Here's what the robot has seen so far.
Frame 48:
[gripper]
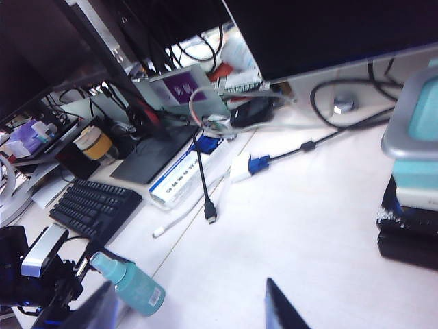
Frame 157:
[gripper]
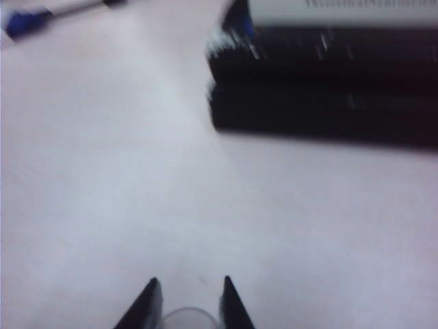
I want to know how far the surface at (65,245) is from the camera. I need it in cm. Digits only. 15.9
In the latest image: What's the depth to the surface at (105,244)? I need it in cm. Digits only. 15.5
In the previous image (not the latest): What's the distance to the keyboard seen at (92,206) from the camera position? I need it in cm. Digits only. 77.0
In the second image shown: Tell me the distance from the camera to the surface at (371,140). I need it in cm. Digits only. 16.0
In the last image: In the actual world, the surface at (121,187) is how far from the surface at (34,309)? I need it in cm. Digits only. 7.0
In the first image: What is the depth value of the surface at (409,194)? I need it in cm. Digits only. 30.3
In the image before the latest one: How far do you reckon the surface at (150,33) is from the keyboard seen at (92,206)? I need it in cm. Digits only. 46.7
